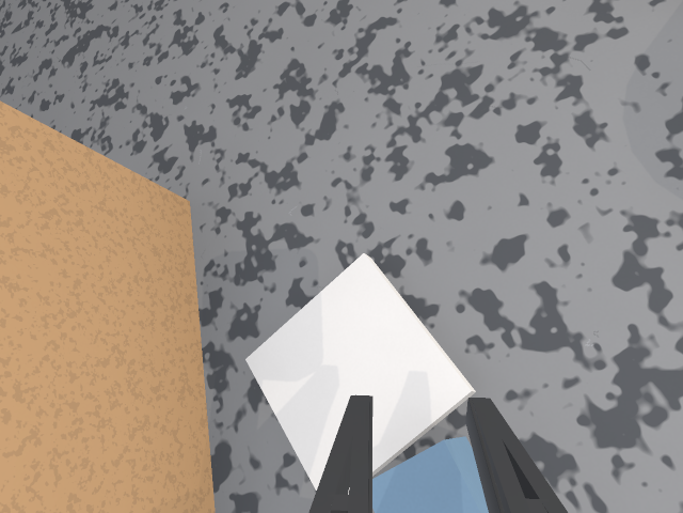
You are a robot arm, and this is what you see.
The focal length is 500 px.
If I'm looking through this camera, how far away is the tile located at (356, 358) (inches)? about 5.8 in
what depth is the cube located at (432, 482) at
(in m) about 0.113 m
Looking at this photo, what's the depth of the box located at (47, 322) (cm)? about 13.2 cm
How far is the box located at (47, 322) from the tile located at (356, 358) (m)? about 0.083 m
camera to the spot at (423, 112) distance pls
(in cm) about 16.9 cm
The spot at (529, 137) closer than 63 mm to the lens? no
